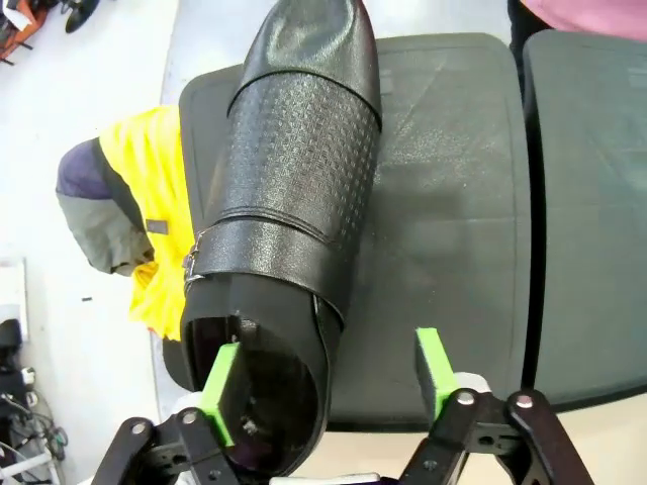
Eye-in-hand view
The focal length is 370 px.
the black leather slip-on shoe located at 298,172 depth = 14.6 centimetres
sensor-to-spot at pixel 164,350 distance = 87.0 centimetres
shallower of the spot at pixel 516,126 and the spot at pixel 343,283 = The spot at pixel 343,283
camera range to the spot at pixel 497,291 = 20.2 centimetres
